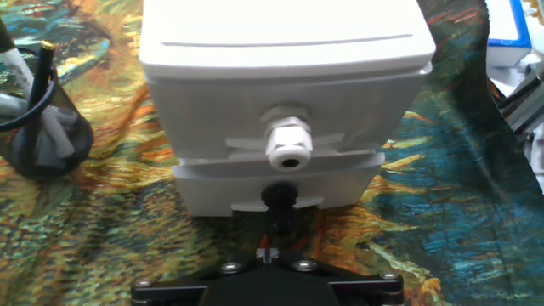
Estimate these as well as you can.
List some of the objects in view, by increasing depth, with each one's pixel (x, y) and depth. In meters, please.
1. pen: [44, 62]; 0.312 m
2. pen: [13, 59]; 0.320 m
3. black mesh pen holder: [48, 140]; 0.369 m
4. blue and white box: [509, 40]; 0.450 m

